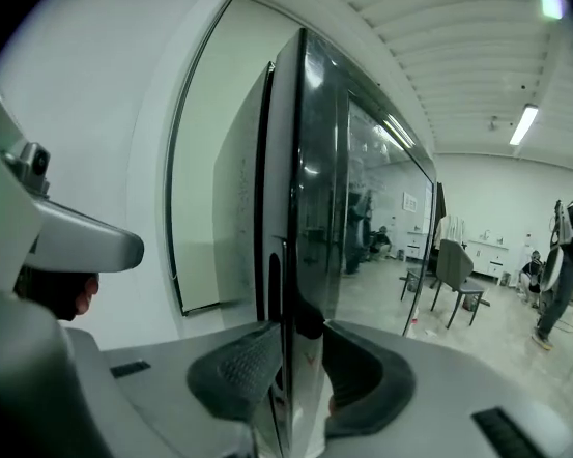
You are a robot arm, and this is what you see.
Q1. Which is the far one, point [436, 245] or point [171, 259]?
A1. point [436, 245]

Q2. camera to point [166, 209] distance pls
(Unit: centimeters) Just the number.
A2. 57.9

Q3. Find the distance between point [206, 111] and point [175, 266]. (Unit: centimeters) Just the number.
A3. 71.1

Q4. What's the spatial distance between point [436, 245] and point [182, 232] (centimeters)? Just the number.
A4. 343.1

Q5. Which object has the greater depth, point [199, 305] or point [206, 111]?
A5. point [199, 305]

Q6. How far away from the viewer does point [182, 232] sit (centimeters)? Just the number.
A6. 64.0

